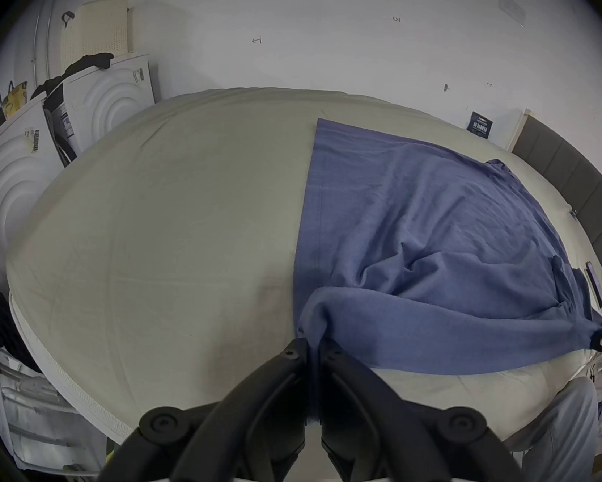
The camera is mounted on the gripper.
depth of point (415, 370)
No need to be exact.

Close to 11 cm.

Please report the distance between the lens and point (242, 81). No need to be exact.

It's about 85 cm away.

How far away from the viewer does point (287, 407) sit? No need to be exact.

Around 6 cm.

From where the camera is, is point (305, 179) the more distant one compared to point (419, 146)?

Nope.

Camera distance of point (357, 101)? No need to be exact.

64 cm.

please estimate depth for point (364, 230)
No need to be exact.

Depth: 19 cm.

